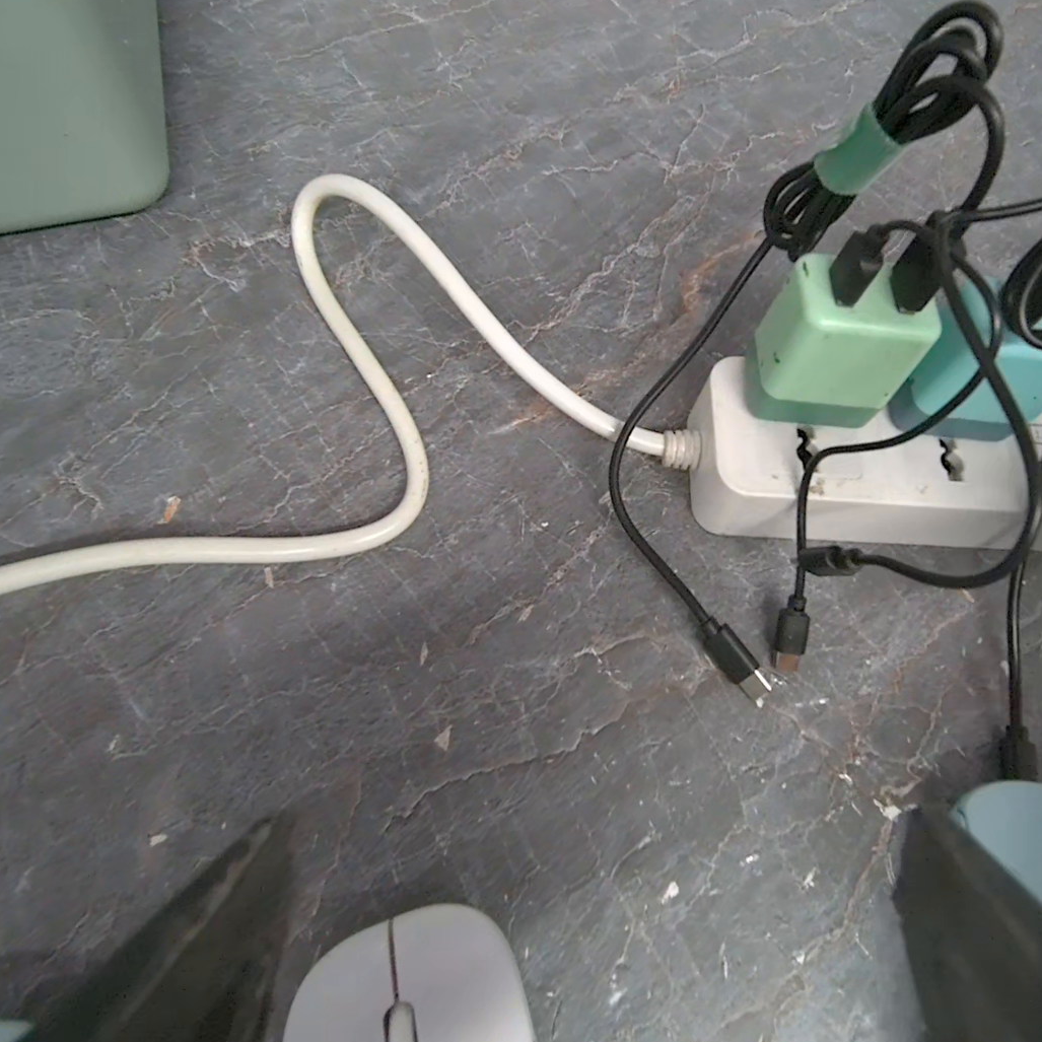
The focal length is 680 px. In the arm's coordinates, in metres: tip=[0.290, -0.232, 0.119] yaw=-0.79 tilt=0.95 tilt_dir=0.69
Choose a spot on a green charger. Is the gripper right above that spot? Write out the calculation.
Green charger: pixel (850, 330)
Going straight down, the gripper lands at: (546, 860)
Offset right in the image ~ 0.073 m
Offset up in the image ~ 0.116 m
Image right, in the arm's axes = (cos(yaw), sin(yaw)) = (cos(-0.79), sin(-0.79)) = (0.704, -0.710)
Image up, in the arm's axes = (-sin(yaw), cos(yaw)) = (0.710, 0.704)
Move = offset right * image right + offset up * image up = 0.073 * (0.704, -0.710) + 0.116 * (0.710, 0.704) = (0.134, 0.030) m
Goal = tip + move = (0.290, -0.232) + (0.134, 0.030) = (0.424, -0.202) m
Distance to move = sqrt(0.134**2 + 0.030**2) = 0.137 m
Lined up (within 0.02 m)? 0.137 >= 0.02, so no
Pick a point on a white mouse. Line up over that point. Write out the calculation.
White mouse: pixel (411, 1027)
Going straight down, the gripper lands at: (546, 860)
Offset right in the image ~ -0.031 m
Offset up in the image ~ -0.031 m
Image right, in the arm's axes = (cos(yaw), sin(yaw)) = (cos(-0.79), sin(-0.79)) = (0.704, -0.710)
Image up, in the arm's axes = (-sin(yaw), cos(yaw)) = (0.710, 0.704)
Move = offset right * image right + offset up * image up = -0.031 * (0.704, -0.710) + (-0.031) * (0.710, 0.704) = (-0.044, 0.000) m
Goal = tip + move = (0.290, -0.232) + (-0.044, 0.000) = (0.246, -0.232) m
Distance to move = sqrt((-0.044)**2 + 0.000**2) = 0.044 m
Lined up before the move (within 0.02 m)? 0.044 >= 0.02, so no
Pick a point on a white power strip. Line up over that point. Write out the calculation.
White power strip: pixel (939, 490)
Going straight down, the gripper lands at: (546, 860)
Offset right in the image ~ 0.120 m
Offset up in the image ~ 0.097 m
Image right, in the arm's axes = (cos(yaw), sin(yaw)) = (cos(-0.79), sin(-0.79)) = (0.704, -0.710)
Image up, in the arm's axes = (-sin(yaw), cos(yaw)) = (0.710, 0.704)
Move = offset right * image right + offset up * image up = 0.120 * (0.704, -0.710) + 0.097 * (0.710, 0.704) = (0.153, -0.017) m
Goal = tip + move = (0.290, -0.232) + (0.153, -0.017) = (0.443, -0.249) m
Distance to move = sqrt(0.153**2 + (-0.017)**2) = 0.154 m
Lined up before the move (within 0.02 m)? 0.154 >= 0.02, so no
